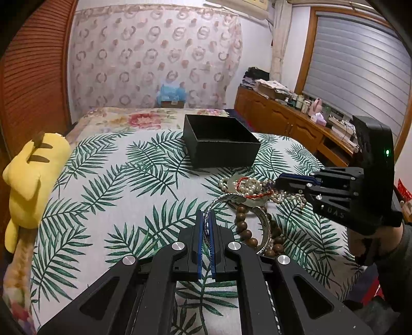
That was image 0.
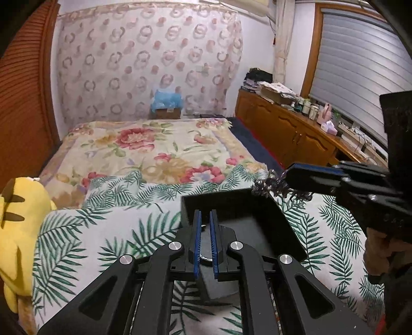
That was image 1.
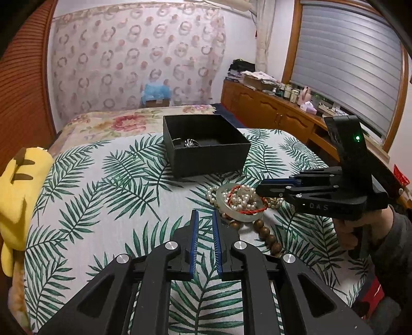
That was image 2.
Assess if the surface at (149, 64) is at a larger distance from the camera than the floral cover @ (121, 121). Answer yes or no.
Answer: Yes.
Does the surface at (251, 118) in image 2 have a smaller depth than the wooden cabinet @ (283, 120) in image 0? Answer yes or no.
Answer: No.
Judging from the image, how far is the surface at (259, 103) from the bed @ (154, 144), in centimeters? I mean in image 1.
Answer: 138.5 centimetres.
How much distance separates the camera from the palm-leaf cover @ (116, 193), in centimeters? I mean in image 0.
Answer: 21.2 centimetres.
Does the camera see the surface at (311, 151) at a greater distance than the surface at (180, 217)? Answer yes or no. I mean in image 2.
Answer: Yes.
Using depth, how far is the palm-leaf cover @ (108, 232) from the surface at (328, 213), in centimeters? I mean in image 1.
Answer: 43.5 centimetres.
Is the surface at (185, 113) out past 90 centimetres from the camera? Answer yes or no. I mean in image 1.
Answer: Yes.
